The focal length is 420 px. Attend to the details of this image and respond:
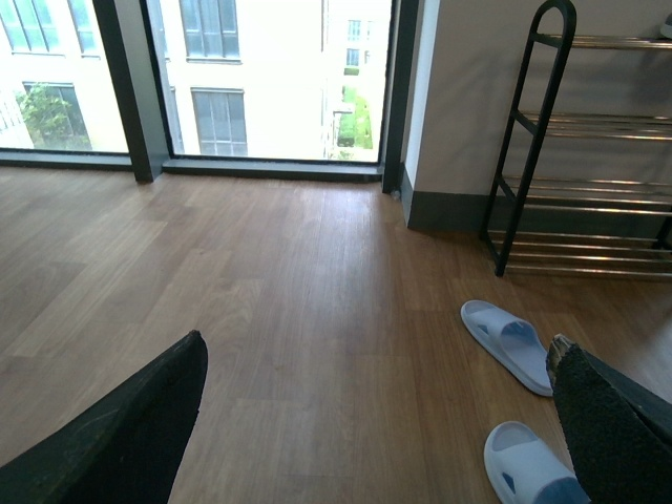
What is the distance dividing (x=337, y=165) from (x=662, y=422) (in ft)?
5.127

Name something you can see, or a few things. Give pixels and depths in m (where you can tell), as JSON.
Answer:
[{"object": "floor", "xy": [295, 293], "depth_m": 0.941}, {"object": "white wall", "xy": [473, 95]}, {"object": "grey skirting board", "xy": [450, 216]}]

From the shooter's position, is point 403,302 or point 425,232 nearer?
point 403,302

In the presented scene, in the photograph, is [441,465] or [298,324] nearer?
[441,465]

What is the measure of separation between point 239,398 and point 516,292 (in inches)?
25.29

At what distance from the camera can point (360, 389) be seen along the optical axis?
28.36 inches

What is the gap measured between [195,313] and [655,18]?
1111 mm

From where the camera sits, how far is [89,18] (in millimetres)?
1529

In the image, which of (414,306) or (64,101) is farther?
(64,101)

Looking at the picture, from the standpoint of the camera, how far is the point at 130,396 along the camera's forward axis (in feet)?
0.246

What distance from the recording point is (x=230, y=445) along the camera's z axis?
0.630m

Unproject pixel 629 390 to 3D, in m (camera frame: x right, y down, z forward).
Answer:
(0.055, 0.025, 0.078)

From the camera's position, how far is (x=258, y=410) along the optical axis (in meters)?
0.684

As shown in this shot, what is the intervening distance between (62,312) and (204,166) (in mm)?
852

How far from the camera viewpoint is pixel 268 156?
1.779 m

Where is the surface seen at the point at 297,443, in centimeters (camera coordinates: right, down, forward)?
(-5.7, 28.3, 63.4)

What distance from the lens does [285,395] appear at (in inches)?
27.85

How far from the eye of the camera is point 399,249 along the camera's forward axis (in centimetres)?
110.1
